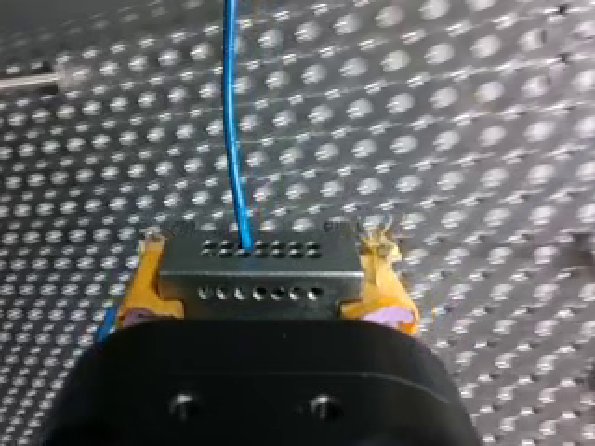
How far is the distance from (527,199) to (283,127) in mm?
133

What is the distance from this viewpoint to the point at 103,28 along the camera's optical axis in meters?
0.33

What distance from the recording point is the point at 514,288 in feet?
1.00

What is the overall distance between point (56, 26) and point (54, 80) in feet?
0.11

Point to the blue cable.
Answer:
(233,119)

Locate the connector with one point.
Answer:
(259, 268)

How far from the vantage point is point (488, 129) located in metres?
0.29

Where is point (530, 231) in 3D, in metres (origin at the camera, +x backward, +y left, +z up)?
(-0.295, -0.119, -0.004)

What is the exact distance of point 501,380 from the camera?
32.3 centimetres

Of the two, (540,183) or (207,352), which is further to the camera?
(540,183)

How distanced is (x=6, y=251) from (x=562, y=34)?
0.38 meters

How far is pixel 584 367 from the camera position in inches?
12.07

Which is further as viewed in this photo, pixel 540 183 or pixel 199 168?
pixel 199 168

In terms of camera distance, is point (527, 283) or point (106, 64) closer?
point (527, 283)

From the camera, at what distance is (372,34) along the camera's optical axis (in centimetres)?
29.1

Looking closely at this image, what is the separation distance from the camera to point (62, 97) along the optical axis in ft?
1.17

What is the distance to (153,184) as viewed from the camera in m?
0.35

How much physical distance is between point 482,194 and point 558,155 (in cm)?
3.9

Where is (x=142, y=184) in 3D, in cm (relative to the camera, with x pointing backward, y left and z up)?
(-35.7, 10.0, 2.5)
